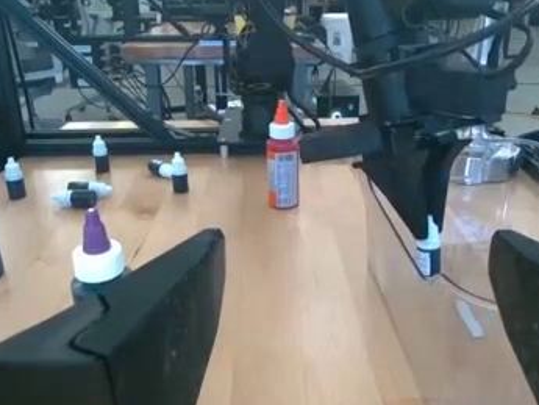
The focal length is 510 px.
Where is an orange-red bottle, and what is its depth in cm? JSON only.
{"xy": [283, 144], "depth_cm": 53.7}
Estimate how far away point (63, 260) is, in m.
0.455
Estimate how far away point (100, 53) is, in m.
1.676
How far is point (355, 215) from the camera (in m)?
0.551
